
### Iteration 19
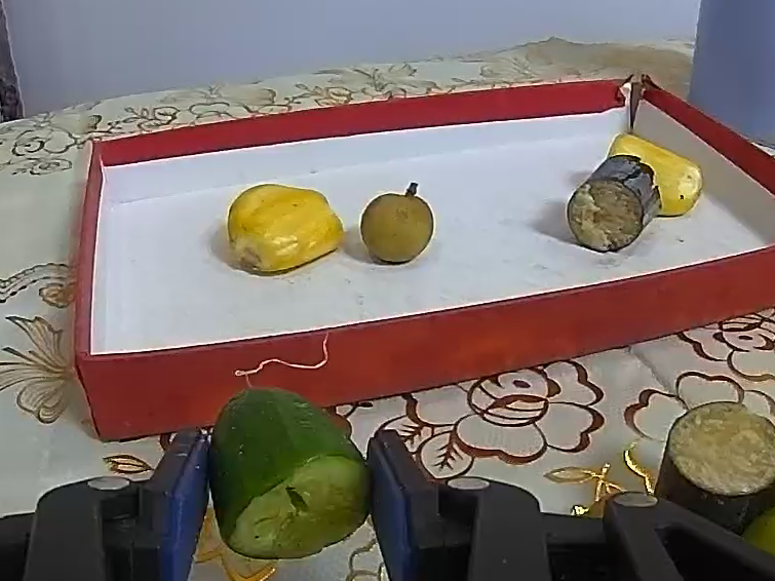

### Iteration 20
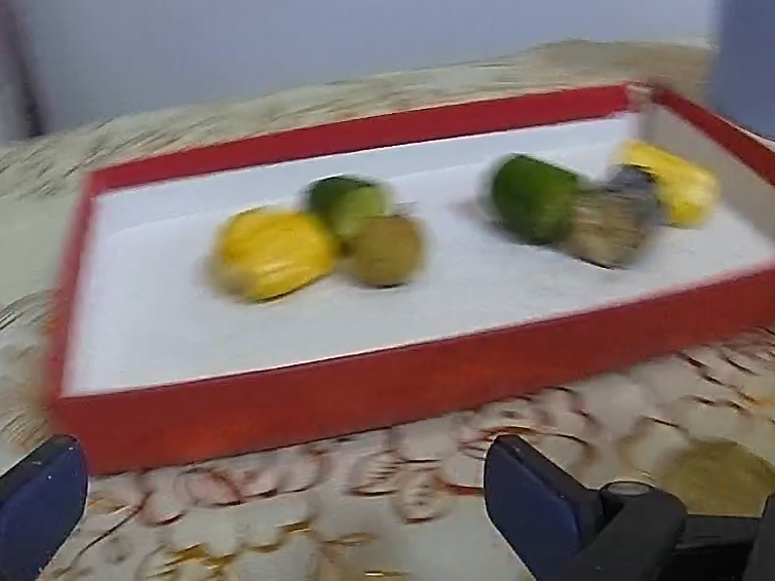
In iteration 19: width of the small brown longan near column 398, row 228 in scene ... 31 millimeters
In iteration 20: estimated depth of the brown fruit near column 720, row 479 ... 160 millimeters
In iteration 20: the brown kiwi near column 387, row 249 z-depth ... 298 millimeters
